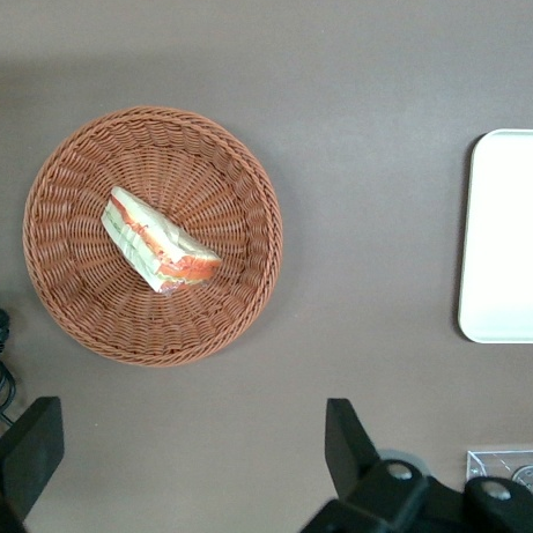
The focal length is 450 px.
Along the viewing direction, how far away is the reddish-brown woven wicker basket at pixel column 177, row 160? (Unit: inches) 20.8
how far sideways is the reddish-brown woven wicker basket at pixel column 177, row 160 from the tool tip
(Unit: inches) left by 1.9
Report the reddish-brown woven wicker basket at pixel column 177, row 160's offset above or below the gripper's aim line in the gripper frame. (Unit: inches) up by 4.3
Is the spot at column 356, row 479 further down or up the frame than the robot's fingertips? down
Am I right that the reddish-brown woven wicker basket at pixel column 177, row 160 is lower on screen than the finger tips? no
